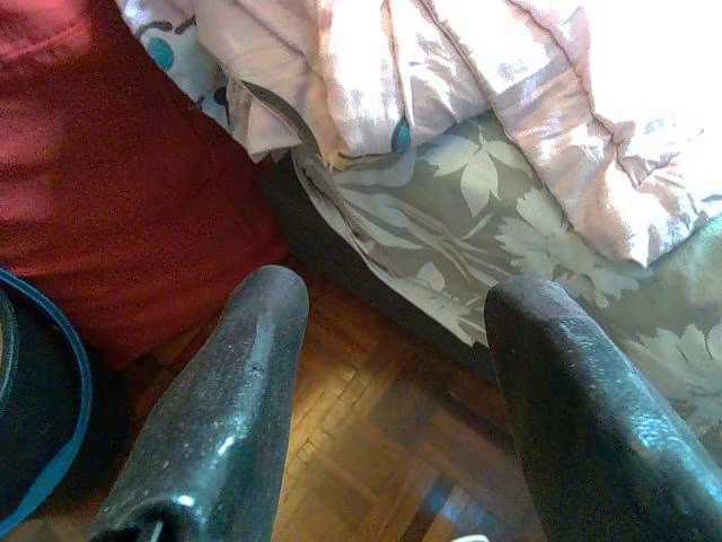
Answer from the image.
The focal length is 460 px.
Seen from the camera, of the point at (264, 325) and the wooden floor near (372, 453) the further one is the wooden floor near (372, 453).
From the lens, the point at (232, 124) is about 434 mm away.
The estimated distance from the point at (232, 124) to the wooden floor near (372, 453) is 464 mm.
Looking at the point at (306, 121) and the point at (626, 192), what sits nearer the lens is the point at (626, 192).
Of the two, the point at (470, 304) and the point at (231, 323), the farther is the point at (470, 304).
From the look of it, the point at (492, 463) is 620 mm from the camera.
